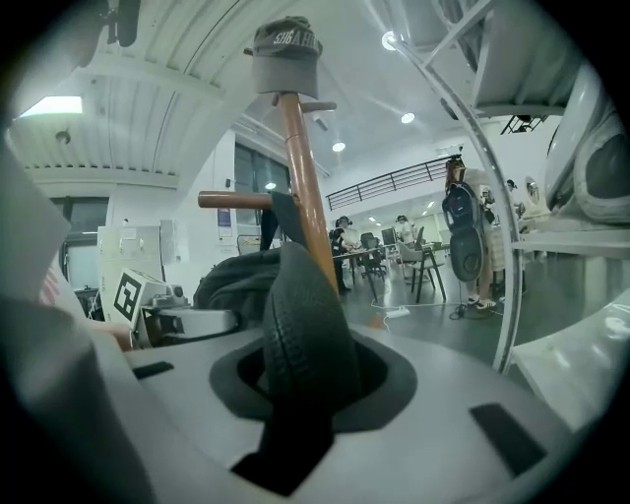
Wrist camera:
Question: Can you tell how far the spot at x=192, y=211 is from the camera in centimeters?
Answer: 224

Question: Which is farther from the spot the photo was taken from, the spot at x=391, y=290 or the spot at x=421, y=150?
Answer: spot at x=421, y=150

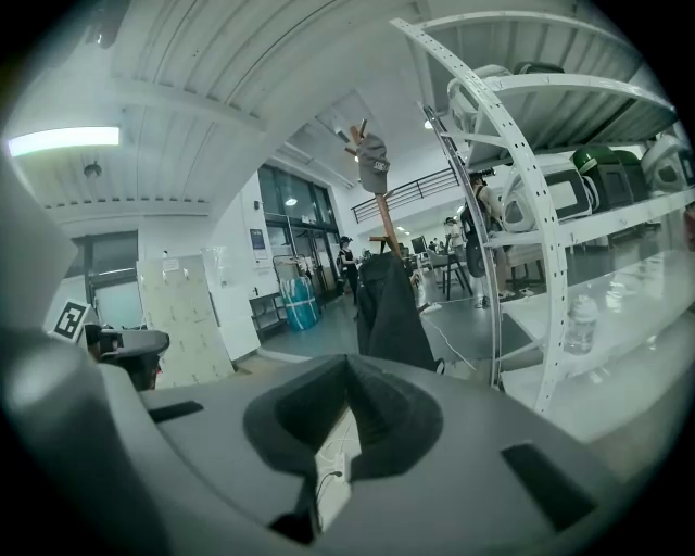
Question: Can you tell how far the spot at x=336, y=274 is from the camera in centimeters?
Answer: 551

Question: Which is farther from the spot the photo was taken from, the spot at x=463, y=286 or the spot at x=472, y=198?
Answer: spot at x=463, y=286

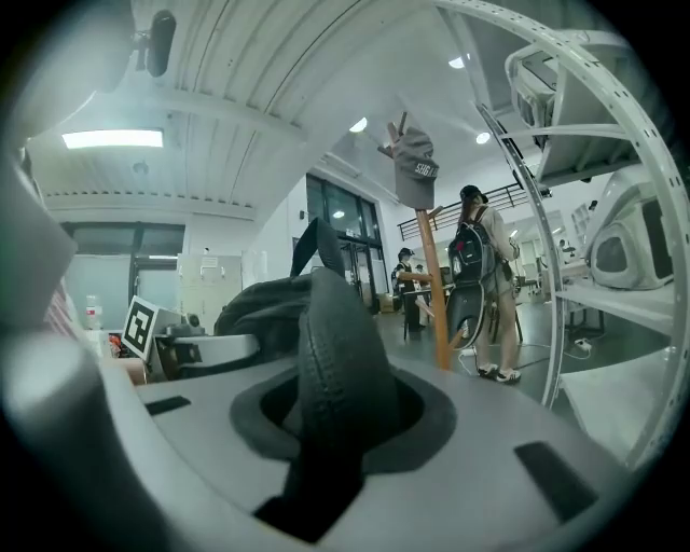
Question: Can you tell how far the spot at x=316, y=204 is from the camera in centimeters?
Answer: 433

Question: Which is farther from the spot the photo was taken from, the spot at x=445, y=182 or the spot at x=474, y=147?
Answer: spot at x=445, y=182

